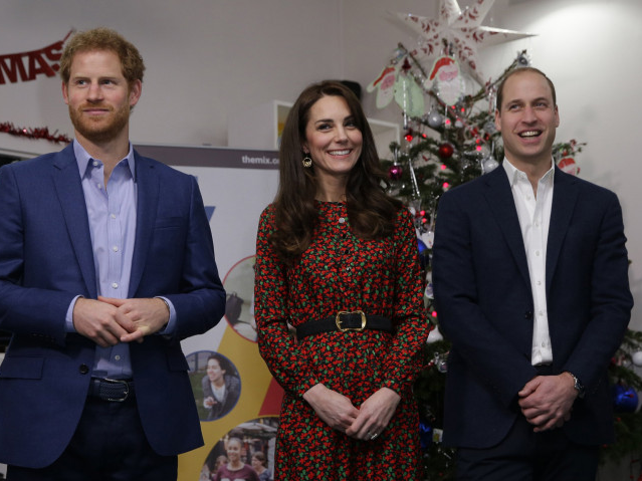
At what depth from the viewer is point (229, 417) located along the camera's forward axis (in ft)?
11.4

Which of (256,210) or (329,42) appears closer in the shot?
(256,210)

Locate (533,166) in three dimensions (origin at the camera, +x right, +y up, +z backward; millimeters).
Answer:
(634, 221, -2432)

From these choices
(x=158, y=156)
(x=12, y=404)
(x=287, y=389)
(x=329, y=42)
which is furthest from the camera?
(x=329, y=42)

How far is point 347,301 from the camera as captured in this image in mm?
2267

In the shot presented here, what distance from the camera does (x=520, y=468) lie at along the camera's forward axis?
2137 millimetres

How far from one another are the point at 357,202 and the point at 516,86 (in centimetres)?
60

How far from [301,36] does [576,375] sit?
4733mm

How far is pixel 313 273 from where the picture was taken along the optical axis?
229 centimetres

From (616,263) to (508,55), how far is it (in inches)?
126

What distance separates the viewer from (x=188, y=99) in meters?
5.60

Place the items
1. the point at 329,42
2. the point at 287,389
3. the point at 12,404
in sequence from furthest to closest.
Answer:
the point at 329,42 > the point at 287,389 > the point at 12,404

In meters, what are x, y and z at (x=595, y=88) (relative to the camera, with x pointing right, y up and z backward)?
(1.59, 0.88, -4.75)

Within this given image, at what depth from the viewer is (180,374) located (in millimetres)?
1952

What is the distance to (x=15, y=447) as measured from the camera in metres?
1.75

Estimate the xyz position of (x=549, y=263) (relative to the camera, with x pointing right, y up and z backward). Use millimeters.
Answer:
(628, -64, -2250)

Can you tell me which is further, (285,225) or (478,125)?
(478,125)

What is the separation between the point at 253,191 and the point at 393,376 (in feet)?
5.71

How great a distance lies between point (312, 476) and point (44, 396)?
2.45ft

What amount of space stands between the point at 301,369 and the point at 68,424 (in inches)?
26.2

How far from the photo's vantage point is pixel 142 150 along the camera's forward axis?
357 cm

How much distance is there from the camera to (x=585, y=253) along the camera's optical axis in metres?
2.29

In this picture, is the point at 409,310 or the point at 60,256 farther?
the point at 409,310
